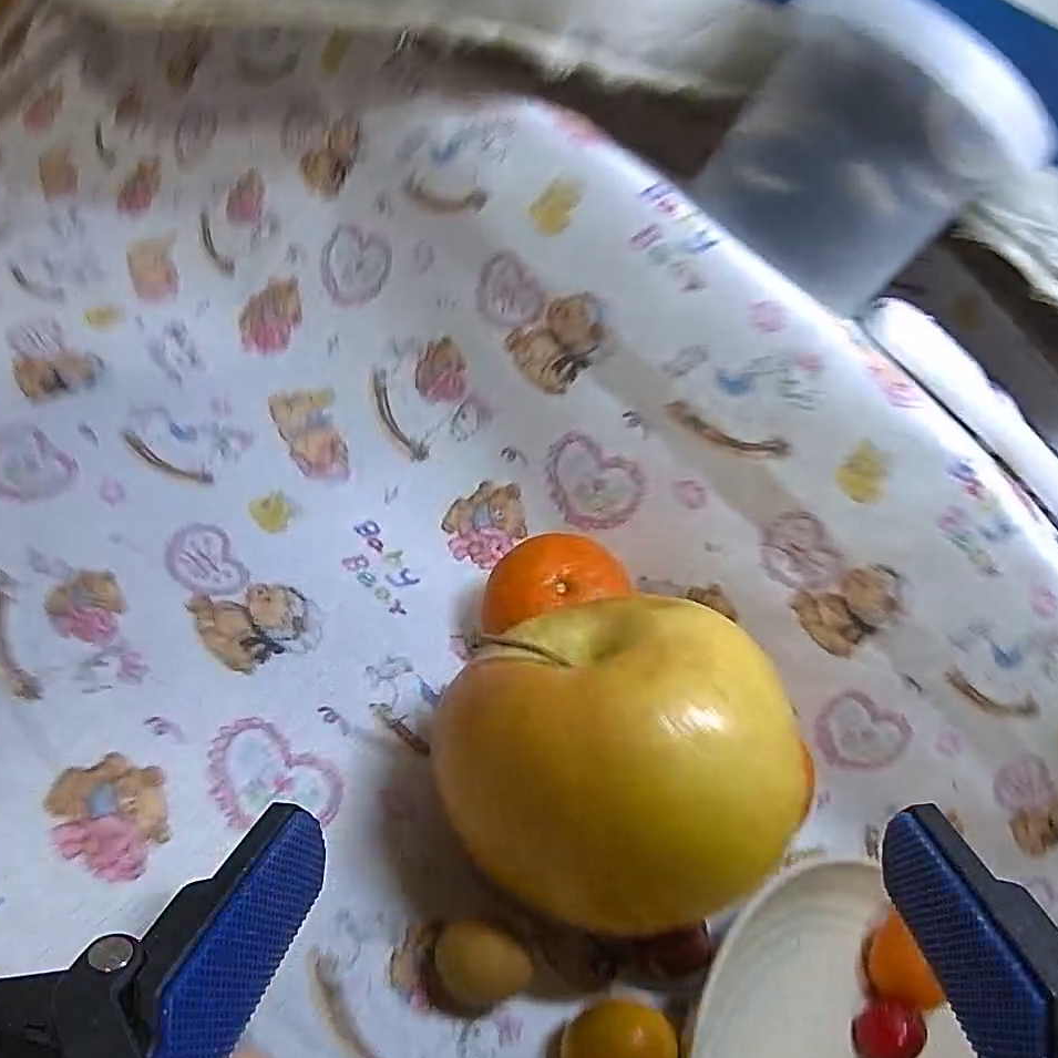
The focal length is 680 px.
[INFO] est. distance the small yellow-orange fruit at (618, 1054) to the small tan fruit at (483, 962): 4 cm
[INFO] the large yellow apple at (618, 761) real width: 8 cm
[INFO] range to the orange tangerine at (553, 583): 21 cm
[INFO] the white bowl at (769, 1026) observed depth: 18 cm
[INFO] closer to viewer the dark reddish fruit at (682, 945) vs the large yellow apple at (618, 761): The large yellow apple
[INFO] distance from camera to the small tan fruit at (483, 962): 14 cm
